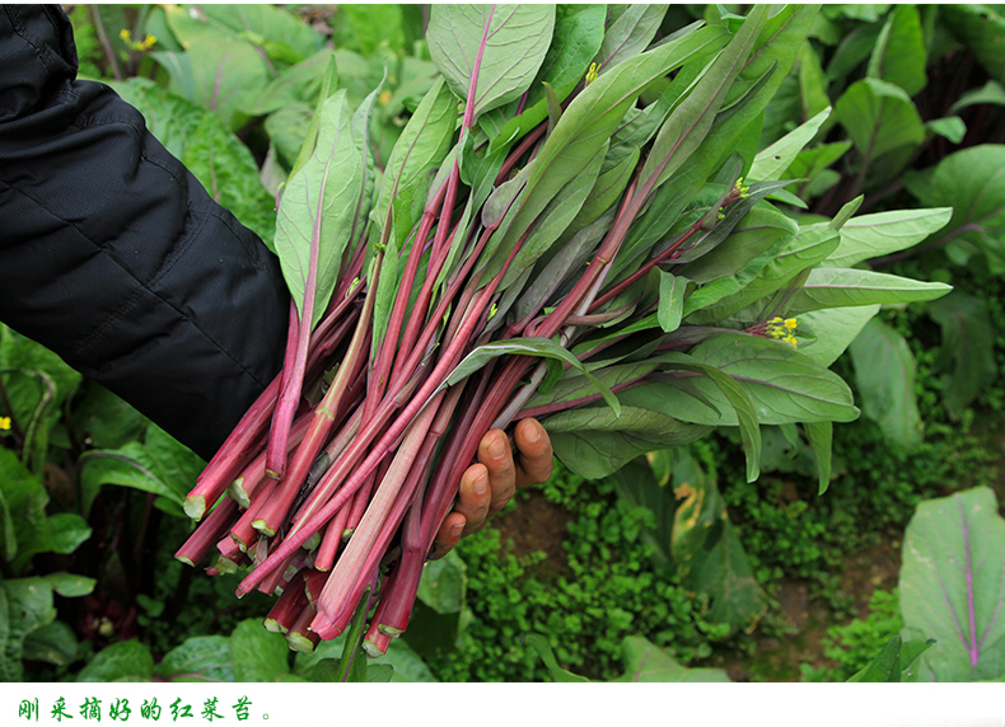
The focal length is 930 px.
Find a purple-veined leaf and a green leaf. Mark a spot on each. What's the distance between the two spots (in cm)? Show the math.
Purple-veined leaf: pixel (489, 48), depth ≈ 62.4 cm
Green leaf: pixel (588, 132), depth ≈ 57.1 cm
Difference in the image plane ≈ 9.3 cm
Depth difference = 62.4 − 57.1 = 5.3 cm
Straight-line distance = √(difference in the image plane² + depth difference²) = √(9.3² + 5.3²) = 10.7 cm
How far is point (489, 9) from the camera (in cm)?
62.0
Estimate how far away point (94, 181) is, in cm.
61.5
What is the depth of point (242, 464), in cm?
60.0
